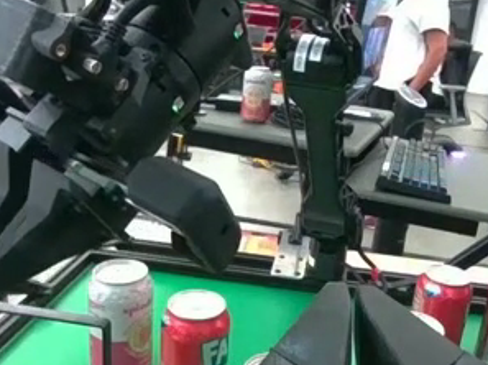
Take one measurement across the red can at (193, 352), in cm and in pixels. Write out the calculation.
Actual size ≈ 6.0 cm
Endpoints: (161, 352), (227, 352)
Size in pixels = 227 - 161 = 66 px
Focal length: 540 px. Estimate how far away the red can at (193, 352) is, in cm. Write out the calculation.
Distance = focal length × actual size / size in pixels = 540 × 6.0 / 66 = 49.1 cm
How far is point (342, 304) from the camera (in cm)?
9.3
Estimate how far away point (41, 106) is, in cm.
24.9
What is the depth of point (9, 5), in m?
0.210
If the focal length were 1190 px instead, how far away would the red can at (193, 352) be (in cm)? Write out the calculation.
Distance = focal length × actual size / size in pixels = 1190 × 6.0 / 66 = 108.2 cm
